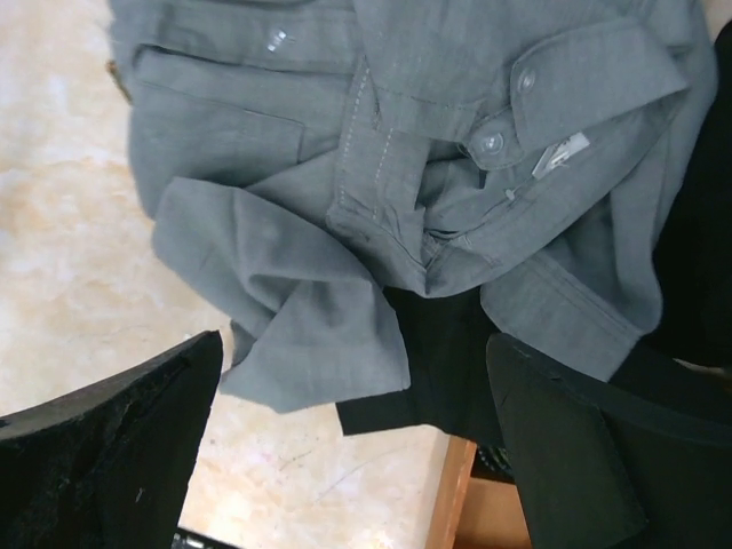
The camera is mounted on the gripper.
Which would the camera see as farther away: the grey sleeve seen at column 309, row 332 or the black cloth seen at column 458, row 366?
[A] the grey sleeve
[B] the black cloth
B
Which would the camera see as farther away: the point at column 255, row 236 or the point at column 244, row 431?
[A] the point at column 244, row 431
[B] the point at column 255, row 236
A
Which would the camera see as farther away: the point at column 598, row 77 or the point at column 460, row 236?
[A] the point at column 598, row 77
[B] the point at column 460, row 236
B
